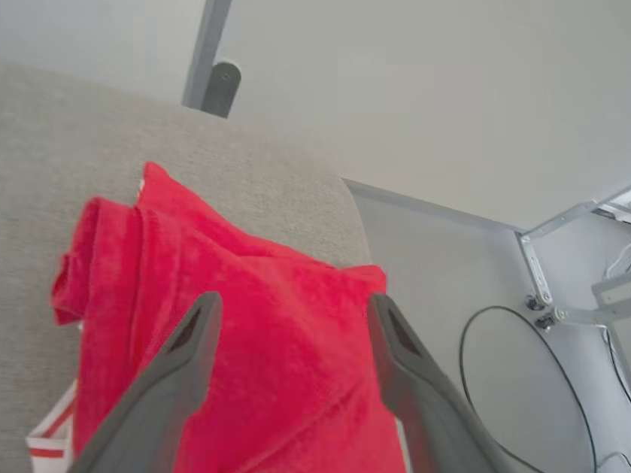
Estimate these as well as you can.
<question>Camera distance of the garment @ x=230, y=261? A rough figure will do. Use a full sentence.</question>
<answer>The z-distance from the camera to the garment @ x=230, y=261 is 21 centimeters.</answer>
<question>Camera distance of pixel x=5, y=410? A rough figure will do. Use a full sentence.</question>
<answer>The z-distance from the camera to pixel x=5, y=410 is 17 centimeters.</answer>
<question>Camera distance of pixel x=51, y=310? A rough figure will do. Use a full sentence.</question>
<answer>The z-distance from the camera to pixel x=51, y=310 is 20 centimeters.</answer>
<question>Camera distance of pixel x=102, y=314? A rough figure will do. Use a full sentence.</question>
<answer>The z-distance from the camera to pixel x=102, y=314 is 16 centimeters.</answer>
